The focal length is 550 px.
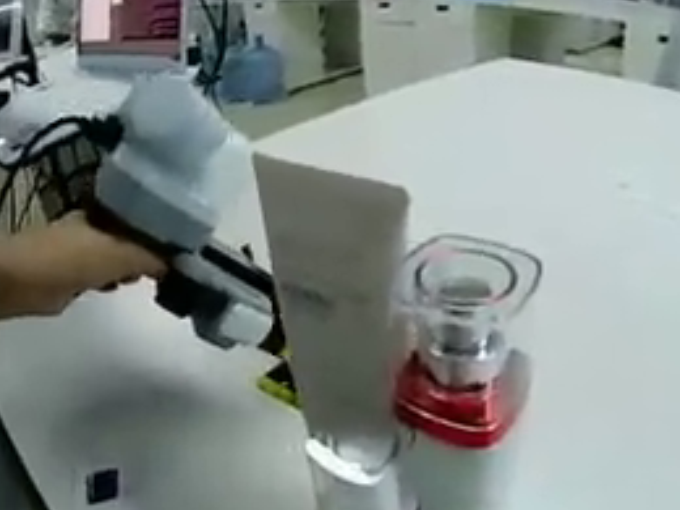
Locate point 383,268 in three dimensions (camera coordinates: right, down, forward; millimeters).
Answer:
(12, 4, 157)

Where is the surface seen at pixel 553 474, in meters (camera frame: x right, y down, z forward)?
(0.113, 0.117, 0.261)

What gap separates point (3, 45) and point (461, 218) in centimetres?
149.8

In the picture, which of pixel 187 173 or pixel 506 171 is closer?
pixel 187 173

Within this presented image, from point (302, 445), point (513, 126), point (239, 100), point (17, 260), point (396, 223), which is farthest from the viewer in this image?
point (239, 100)

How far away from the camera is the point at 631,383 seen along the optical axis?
306mm

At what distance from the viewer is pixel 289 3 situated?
11.374ft

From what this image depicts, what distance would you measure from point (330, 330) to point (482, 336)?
0.054m

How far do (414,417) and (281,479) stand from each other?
15.5 cm

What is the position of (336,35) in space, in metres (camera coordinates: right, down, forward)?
(-0.052, -1.584, 3.742)

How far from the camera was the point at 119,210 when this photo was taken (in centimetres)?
25.3

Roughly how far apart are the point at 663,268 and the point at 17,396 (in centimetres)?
53.4

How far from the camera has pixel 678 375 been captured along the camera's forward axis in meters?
0.305

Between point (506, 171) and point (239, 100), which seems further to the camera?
point (239, 100)

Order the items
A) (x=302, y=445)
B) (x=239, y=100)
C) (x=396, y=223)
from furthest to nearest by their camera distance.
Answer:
(x=239, y=100), (x=302, y=445), (x=396, y=223)

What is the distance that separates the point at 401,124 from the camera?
30.59 inches

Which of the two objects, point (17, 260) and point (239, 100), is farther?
point (239, 100)

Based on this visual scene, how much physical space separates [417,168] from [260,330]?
37.9cm

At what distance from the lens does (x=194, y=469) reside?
11.53 inches

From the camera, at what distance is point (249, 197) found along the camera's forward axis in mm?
603

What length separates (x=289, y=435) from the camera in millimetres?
310

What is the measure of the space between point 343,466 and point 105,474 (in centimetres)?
21.6

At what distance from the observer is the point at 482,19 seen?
2.551 m
